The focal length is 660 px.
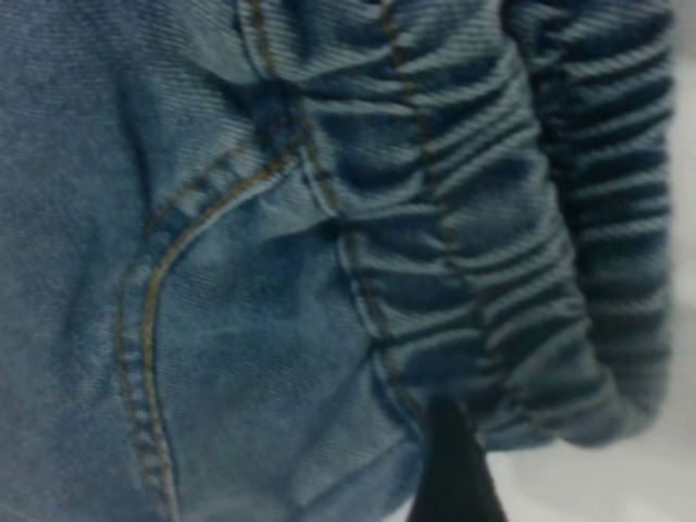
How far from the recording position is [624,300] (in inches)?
4.64

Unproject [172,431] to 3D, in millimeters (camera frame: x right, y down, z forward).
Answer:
(-40, 39, 157)

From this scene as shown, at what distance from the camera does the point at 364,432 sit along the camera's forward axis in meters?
0.144

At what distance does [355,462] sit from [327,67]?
8.4cm

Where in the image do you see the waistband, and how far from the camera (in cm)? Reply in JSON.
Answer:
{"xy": [467, 216], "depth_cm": 11.8}

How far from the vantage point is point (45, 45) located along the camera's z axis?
0.122m

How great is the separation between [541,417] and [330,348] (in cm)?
4.4

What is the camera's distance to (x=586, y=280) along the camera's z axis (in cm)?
12.0

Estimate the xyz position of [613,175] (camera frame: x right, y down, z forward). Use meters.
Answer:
(0.046, -0.015, 0.112)

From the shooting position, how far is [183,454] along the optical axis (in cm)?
15.9

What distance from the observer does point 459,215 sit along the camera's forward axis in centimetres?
11.9

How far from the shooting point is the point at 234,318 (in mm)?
143

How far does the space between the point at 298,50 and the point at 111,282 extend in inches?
2.61

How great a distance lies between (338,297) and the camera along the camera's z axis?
13.6 cm

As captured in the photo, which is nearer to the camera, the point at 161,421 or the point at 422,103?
the point at 422,103

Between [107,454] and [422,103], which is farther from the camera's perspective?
[107,454]
